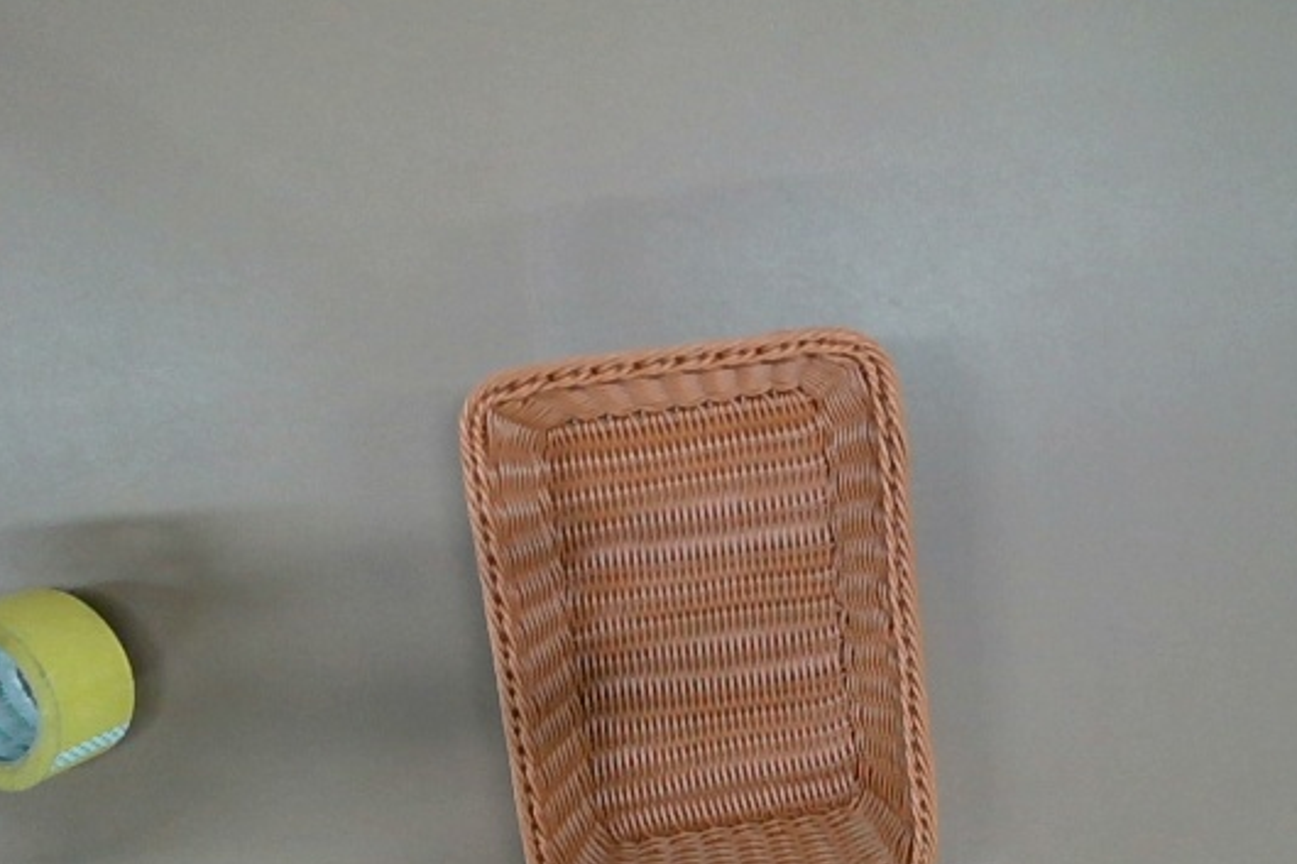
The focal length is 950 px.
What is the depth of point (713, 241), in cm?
56.1
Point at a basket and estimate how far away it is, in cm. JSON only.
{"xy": [696, 630], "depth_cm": 59.4}
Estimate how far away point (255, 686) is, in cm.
59.8
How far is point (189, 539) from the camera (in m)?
0.59
